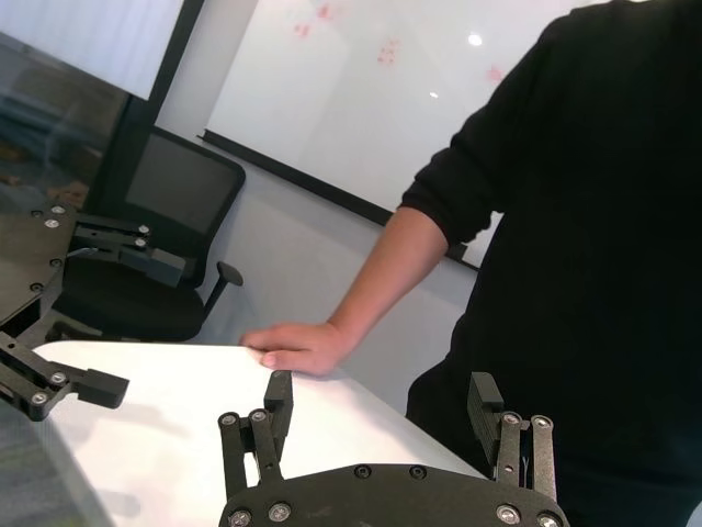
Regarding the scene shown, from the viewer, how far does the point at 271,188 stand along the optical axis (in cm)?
176.1

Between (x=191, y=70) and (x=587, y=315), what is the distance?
7.294 ft

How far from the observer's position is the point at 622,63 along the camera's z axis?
0.42 metres

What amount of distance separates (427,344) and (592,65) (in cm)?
99.5

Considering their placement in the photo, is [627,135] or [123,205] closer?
[627,135]

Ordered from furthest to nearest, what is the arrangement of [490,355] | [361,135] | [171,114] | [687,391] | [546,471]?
[171,114]
[361,135]
[490,355]
[687,391]
[546,471]

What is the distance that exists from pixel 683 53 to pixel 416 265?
34.1 cm

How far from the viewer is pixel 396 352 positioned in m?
1.38

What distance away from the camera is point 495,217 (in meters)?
1.24

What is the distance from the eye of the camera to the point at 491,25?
1.33m

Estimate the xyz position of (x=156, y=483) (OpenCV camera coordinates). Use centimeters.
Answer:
(-12.9, 14.4, 28.3)

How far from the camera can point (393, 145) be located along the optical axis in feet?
4.83

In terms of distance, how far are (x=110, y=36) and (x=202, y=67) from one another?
40.7 centimetres

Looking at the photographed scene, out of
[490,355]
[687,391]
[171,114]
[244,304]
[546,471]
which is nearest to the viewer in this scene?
[546,471]

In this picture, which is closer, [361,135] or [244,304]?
[361,135]

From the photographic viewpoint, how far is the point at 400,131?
146.2cm

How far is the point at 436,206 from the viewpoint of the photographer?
1.880ft

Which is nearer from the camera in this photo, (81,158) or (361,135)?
(361,135)

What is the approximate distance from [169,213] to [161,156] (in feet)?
0.80

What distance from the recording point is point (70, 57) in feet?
6.28

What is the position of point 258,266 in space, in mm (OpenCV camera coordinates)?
(-374, 1, 1749)

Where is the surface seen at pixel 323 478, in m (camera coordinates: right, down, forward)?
(-0.007, 0.054, 0.111)

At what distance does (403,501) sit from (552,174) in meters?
0.45
